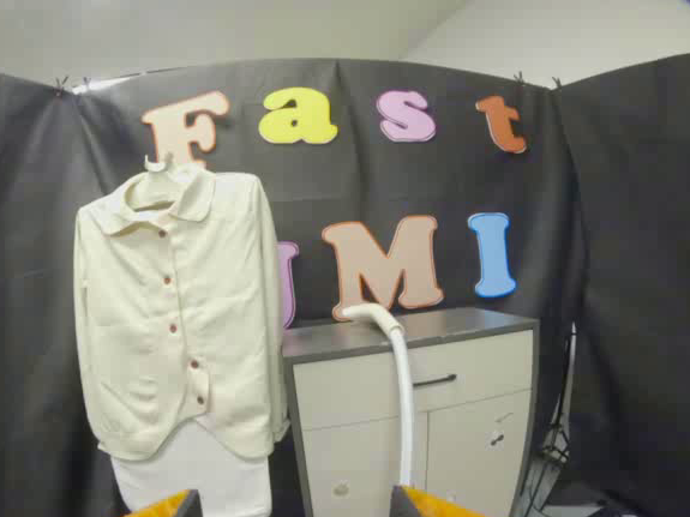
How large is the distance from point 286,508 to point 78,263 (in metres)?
0.923

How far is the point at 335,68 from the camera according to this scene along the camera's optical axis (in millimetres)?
1172

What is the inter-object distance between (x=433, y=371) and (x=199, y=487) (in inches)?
20.54

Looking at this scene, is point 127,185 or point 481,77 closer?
point 127,185

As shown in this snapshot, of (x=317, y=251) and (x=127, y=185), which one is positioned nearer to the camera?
(x=127, y=185)

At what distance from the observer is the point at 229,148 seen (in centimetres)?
108.3

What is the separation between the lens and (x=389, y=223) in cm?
114.7

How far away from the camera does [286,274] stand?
42.94 inches

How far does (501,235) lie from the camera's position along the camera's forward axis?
1.204 metres

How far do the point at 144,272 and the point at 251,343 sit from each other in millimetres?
260

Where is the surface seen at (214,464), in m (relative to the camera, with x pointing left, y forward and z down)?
(0.240, 0.600, 0.430)

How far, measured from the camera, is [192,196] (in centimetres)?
71.9

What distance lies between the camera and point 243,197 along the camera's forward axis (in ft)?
2.446

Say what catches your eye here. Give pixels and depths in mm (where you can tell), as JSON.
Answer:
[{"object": "grey cabinet", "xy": [426, 425], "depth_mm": 688}, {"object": "white ironing board", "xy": [197, 482]}, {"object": "cream button-up shirt", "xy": [179, 308], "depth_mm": 678}]

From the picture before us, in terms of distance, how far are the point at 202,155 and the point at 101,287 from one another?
568 millimetres

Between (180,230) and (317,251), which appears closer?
(180,230)

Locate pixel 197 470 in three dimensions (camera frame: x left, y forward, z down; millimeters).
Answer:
(275, 594, 446)

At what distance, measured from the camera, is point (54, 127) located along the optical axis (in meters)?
0.862
